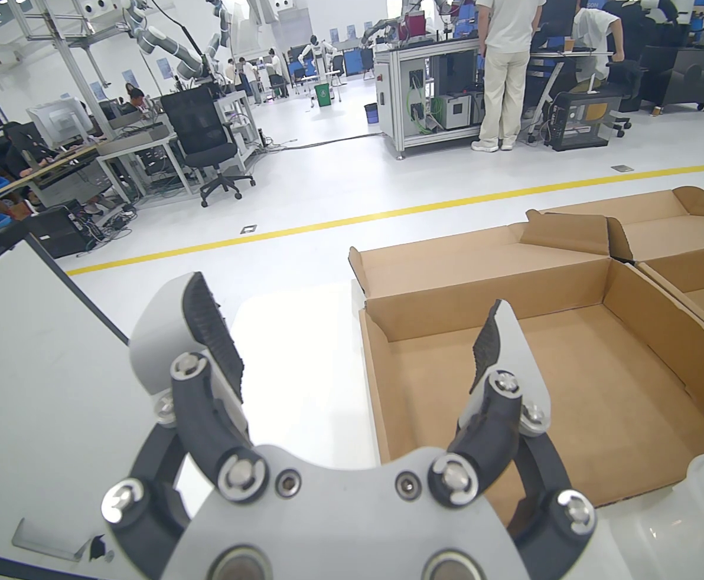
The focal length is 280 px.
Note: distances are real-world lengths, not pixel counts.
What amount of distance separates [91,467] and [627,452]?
696mm

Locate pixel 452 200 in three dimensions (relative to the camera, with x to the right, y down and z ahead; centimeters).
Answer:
(74.8, -66.7, 208.9)

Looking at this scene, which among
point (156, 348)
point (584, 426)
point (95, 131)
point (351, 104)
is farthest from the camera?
point (351, 104)

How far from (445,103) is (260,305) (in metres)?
3.118

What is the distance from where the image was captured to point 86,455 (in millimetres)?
407

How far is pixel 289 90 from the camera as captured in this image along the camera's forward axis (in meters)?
5.974

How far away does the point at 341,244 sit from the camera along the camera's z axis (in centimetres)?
189.5

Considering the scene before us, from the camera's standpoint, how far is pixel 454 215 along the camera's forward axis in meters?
1.920

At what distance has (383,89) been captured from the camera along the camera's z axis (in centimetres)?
283.7

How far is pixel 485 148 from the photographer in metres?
2.745

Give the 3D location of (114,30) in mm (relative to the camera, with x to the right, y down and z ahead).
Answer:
(-2939, -3217, 3058)

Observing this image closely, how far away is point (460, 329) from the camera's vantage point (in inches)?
14.60

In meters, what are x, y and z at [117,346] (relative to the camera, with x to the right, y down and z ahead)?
(-0.470, 0.114, 0.537)

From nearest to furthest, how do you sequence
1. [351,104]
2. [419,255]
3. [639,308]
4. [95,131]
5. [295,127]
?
[639,308], [419,255], [95,131], [295,127], [351,104]

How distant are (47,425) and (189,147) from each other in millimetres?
3213

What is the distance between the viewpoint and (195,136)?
277.8 cm

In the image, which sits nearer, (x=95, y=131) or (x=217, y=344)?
(x=217, y=344)

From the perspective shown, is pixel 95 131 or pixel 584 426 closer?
pixel 584 426

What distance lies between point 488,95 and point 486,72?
186 millimetres

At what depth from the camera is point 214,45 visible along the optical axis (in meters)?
3.569

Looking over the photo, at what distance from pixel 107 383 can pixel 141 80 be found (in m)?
5.373

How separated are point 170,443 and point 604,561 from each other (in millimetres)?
306

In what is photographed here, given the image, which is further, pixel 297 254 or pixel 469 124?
pixel 469 124
